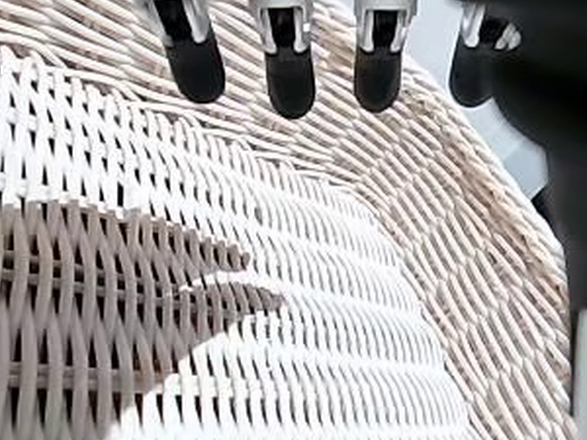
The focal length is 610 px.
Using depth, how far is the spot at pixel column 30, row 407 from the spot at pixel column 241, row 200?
11.9 cm.

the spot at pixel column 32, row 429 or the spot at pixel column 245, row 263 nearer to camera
The spot at pixel column 32, row 429.

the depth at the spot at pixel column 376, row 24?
13.9 cm.

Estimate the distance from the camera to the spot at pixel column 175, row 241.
18.6 cm.

